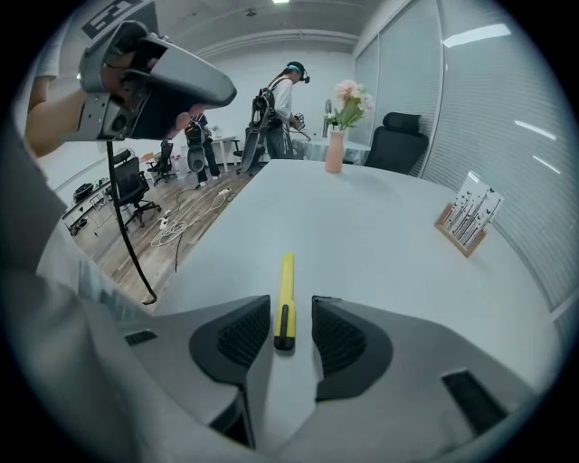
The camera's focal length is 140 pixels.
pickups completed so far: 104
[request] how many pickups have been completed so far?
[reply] 104 pickups have been completed so far.
[request] Pixel [404, 192] closer than 71 centimeters to the lens?
[reply] yes
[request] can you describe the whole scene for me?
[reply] it's a bright office-like room with a wood-look floor, black chairs and blinds along the right side. a big white table holds a yellow cutter, a pink vase of flowers and a small stand with cards or papers in it. a few people are around, including someone in the back wearing gear on their head and back, and a second gripper-like device is held up at the upper left.
[request] Depth estimate for the utility knife at [284, 298], please. Answer in centimeters. Just the number.
[reply] 11.7
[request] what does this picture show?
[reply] a gripper's two dark-padded jaws are on either side of a yellow and black utility knife on a white table, with people and office chairs in the background.
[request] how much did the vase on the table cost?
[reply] i can't tell the price of the vase from a photo.
